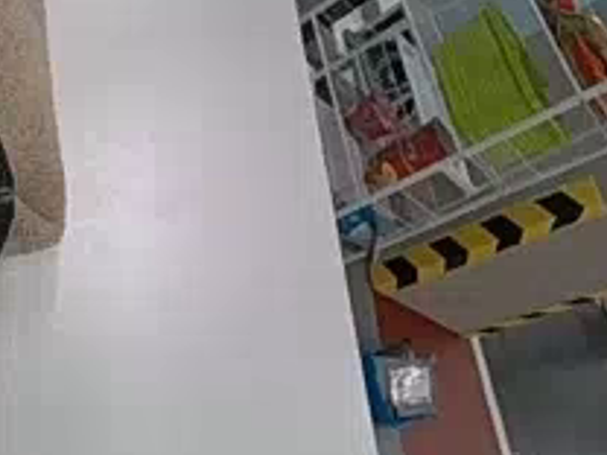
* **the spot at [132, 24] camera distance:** 36.2 centimetres
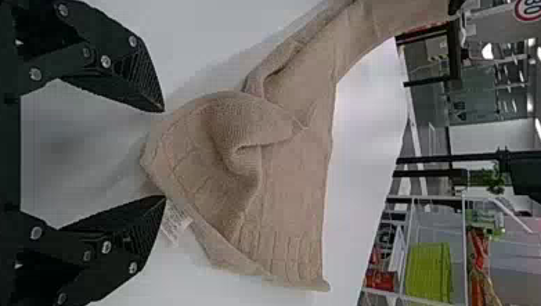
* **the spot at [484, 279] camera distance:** 136.3 centimetres
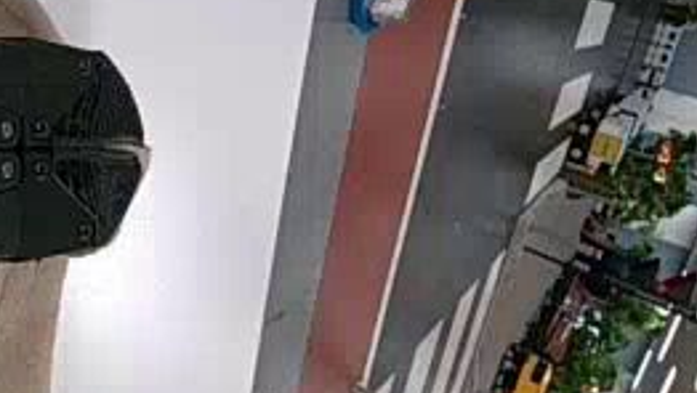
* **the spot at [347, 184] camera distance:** 257.1 centimetres
